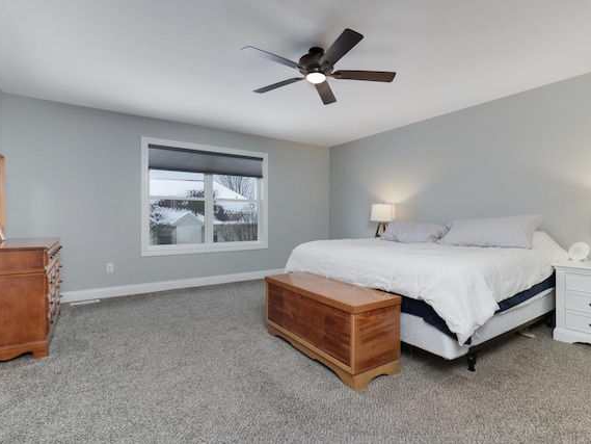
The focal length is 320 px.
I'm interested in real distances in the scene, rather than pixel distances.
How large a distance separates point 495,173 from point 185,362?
360 centimetres

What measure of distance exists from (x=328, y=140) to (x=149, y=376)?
4360 millimetres

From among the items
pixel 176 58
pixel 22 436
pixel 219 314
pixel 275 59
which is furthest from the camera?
pixel 219 314

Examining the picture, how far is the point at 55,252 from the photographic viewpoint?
297 centimetres

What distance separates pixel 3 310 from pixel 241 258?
298 centimetres

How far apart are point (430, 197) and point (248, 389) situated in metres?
3.35

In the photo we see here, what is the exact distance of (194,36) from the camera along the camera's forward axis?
2.35 meters

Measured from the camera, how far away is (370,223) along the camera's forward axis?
202 inches

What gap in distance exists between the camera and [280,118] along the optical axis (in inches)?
164

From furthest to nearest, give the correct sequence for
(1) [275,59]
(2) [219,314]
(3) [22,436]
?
(2) [219,314] > (1) [275,59] > (3) [22,436]

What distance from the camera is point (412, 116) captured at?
4090 mm

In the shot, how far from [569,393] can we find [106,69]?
163 inches

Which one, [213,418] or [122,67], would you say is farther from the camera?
[122,67]

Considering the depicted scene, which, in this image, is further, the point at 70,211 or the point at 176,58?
the point at 70,211

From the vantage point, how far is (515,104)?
3.30 m

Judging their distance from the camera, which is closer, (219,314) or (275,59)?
(275,59)

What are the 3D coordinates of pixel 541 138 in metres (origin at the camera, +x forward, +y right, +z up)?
(3.11, 2.50, 0.84)

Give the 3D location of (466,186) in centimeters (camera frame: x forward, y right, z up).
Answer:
(376, 208, 43)

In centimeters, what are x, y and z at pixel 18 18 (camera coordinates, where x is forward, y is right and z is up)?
(217, -181, 133)

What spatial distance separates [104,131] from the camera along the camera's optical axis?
4.00m

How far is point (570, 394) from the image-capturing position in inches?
69.3

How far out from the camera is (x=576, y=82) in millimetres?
2858

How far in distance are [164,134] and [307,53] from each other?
2.64 meters
